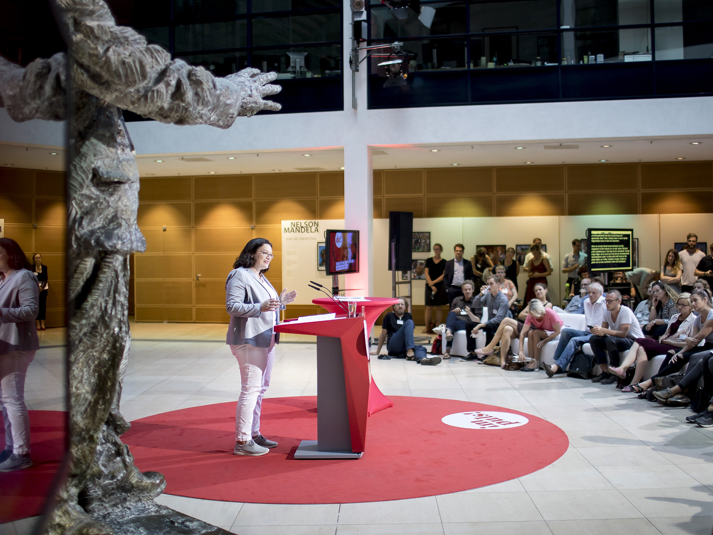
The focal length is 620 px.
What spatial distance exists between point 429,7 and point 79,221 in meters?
12.0

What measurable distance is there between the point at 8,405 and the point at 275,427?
5.06m

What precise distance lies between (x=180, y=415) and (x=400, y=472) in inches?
105

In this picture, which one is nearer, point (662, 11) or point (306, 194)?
point (662, 11)

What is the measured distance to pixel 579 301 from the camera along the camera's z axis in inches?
376

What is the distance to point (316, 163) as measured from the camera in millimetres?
12630

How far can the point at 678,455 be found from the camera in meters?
4.42

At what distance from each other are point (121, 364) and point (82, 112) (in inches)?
40.3

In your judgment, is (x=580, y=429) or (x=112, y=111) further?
(x=580, y=429)

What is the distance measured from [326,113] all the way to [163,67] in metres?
7.98

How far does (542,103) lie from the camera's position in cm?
961

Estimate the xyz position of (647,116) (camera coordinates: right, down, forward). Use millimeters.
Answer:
(4485, -2326, 9399)

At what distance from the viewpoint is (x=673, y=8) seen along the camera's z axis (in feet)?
38.6

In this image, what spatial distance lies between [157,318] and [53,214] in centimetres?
1491

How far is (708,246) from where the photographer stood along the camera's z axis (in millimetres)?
12347

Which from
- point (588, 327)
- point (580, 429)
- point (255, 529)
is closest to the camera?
point (255, 529)

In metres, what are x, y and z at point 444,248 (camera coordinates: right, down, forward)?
(1.89, -0.41, 13.15)

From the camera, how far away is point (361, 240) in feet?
32.1

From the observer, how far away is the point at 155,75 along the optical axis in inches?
88.3

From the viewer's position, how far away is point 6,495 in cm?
55

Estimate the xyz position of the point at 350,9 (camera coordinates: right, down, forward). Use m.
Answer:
(-0.09, -4.08, 9.80)

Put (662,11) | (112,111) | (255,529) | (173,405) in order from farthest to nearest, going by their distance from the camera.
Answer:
(662,11)
(173,405)
(255,529)
(112,111)

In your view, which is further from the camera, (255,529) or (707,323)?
(707,323)
